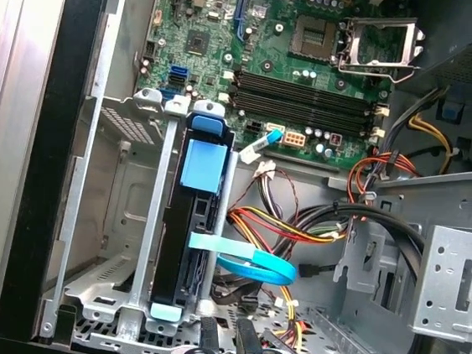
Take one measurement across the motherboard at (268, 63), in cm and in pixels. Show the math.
Physical span ≈ 24.1 cm
Edge pixels: (147, 40), (391, 88)
Span in the image = √((391 - 147)² + (88 - 40)²) = 249 px
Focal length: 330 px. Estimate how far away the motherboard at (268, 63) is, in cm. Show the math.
Distance from the camera = focal length · physical span / span in the image = 330 · 24.1 / 249 = 31.9 cm
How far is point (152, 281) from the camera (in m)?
0.187
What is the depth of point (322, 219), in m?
0.289
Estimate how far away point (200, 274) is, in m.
0.191
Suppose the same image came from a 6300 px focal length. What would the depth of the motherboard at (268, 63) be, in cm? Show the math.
Distance from the camera = focal length · physical span / span in the image = 6300 · 24.1 / 249 = 609.8 cm
